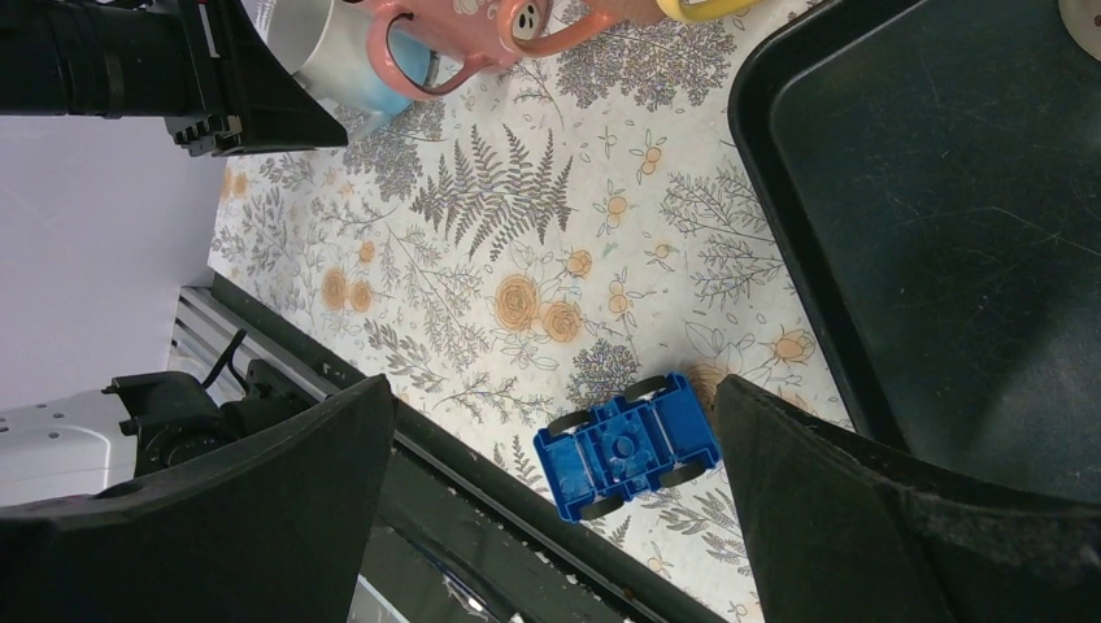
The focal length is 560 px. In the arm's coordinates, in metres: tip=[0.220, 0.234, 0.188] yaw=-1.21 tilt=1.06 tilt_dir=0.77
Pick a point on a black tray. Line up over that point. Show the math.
Black tray: pixel (915, 104)
Spot straight below the gripper: (757, 365)
Error right in the picture ≈ 0.076 m
Error up in the picture ≈ 0.122 m
Picture right, in the arm's axes = (cos(yaw), sin(yaw)) = (cos(-1.21), sin(-1.21)) = (0.353, -0.936)
Picture up, in the arm's axes = (-sin(yaw), cos(yaw)) = (0.936, 0.353)
Move = error right × picture right + error up × picture up = 0.076 × (0.353, -0.936) + 0.122 × (0.936, 0.353) = (0.141, -0.028) m
New position = tip + move = (0.220, 0.234) + (0.141, -0.028) = (0.361, 0.206) m
Length of the move = √(0.141² + (-0.028)²) = 0.144 m
Already lined up (within 0.02 m)? 0.144 ≥ 0.02, so no
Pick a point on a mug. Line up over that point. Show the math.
Mug: pixel (296, 33)
Spot straight below the gripper: (757, 365)
Error right in the picture ≈ -0.294 m
Error up in the picture ≈ 0.240 m
Picture right, in the arm's axes = (cos(yaw), sin(yaw)) = (cos(-1.21), sin(-1.21)) = (0.353, -0.936)
Picture up, in the arm's axes = (-sin(yaw), cos(yaw)) = (0.936, 0.353)
Move = error right × picture right + error up × picture up = -0.294 × (0.353, -0.936) + 0.240 × (0.936, 0.353) = (0.121, 0.360) m
New position = tip + move = (0.220, 0.234) + (0.121, 0.360) = (0.341, 0.594) m
Length of the move = √(0.121² + 0.360²) = 0.380 m
Already lined up (within 0.02 m)? 0.380 ≥ 0.02, so no
